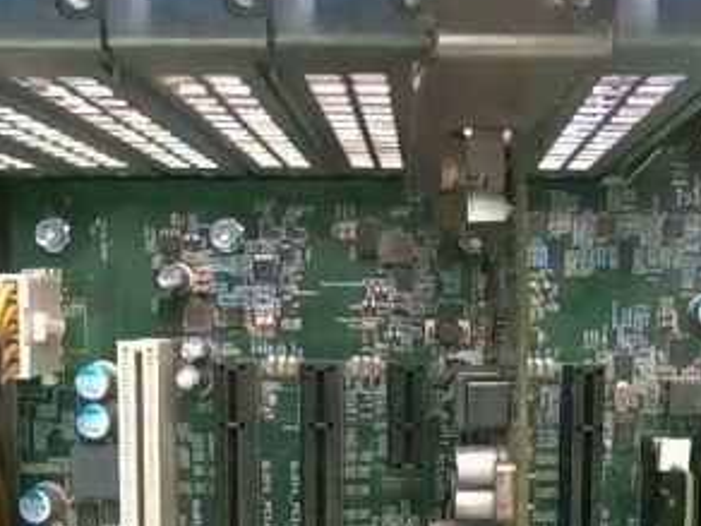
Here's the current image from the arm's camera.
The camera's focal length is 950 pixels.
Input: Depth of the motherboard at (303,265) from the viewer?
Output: 0.228m
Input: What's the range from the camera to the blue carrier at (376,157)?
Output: The camera can't see the blue carrier from here.
